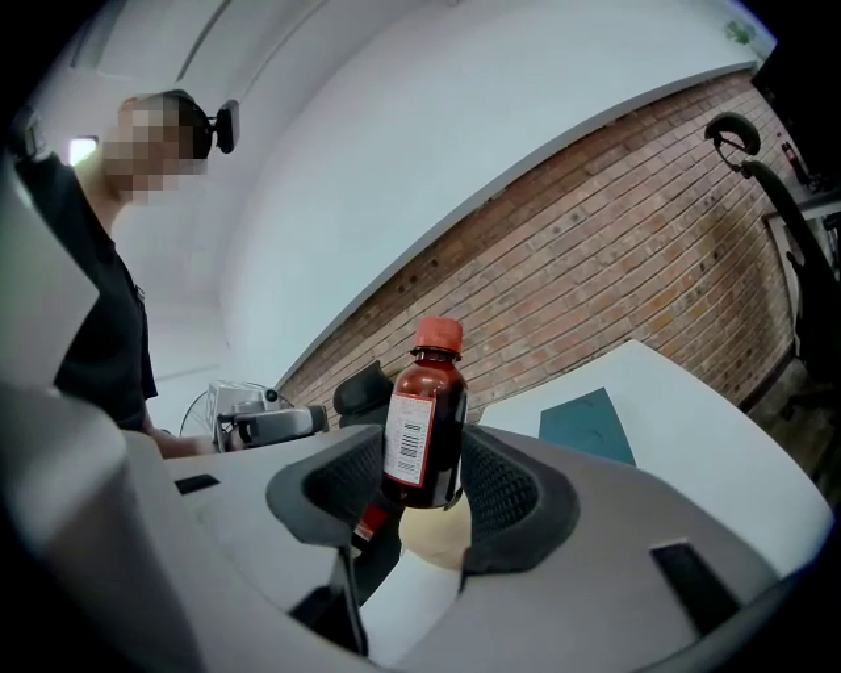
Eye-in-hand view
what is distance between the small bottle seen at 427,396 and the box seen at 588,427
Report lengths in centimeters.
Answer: 36.5 cm
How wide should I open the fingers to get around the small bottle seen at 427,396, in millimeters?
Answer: 38 mm
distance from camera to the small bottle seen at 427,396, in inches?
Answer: 3.6 in
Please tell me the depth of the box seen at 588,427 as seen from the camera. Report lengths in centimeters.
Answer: 26.9 cm
